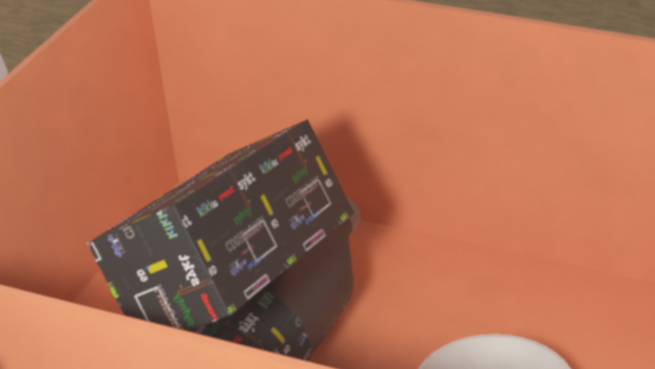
The z-distance from the camera to pixel <628, 71> is 1.14 m.
The box at <224, 232> and pixel <331, 345> sit about 0.24 m from each other.
In this image, the depth of pixel <440, 147> is roughly 1.25 m.
The camera sees the box at <224, 232> at a depth of 0.99 m.
